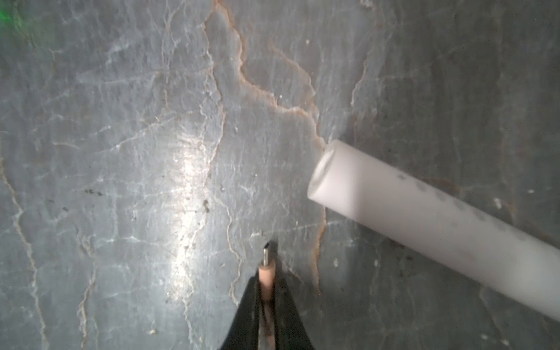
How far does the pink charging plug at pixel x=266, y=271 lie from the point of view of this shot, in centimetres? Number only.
8
